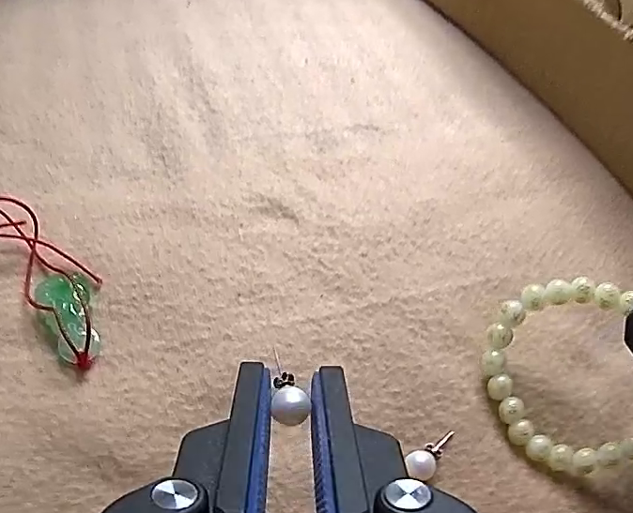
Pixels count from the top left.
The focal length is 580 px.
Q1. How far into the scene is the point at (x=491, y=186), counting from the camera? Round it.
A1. 22 cm

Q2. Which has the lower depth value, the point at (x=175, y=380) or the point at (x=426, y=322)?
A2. the point at (x=175, y=380)

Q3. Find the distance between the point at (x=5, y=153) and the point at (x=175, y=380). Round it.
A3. 11 cm

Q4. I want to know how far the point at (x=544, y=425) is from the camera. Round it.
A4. 16 cm

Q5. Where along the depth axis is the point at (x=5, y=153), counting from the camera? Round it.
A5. 19 cm

